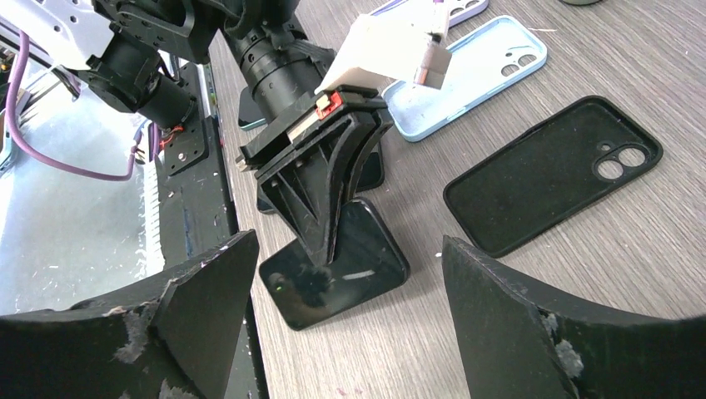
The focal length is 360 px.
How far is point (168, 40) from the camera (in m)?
0.26
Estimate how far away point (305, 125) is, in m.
0.23
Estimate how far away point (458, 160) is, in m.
0.33
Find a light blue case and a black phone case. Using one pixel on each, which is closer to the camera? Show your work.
Light blue case: pixel (489, 50), depth: about 35.6 cm
Black phone case: pixel (530, 186), depth: about 29.2 cm
Compare the depths: 29.2 < 35.6
Closer: black phone case
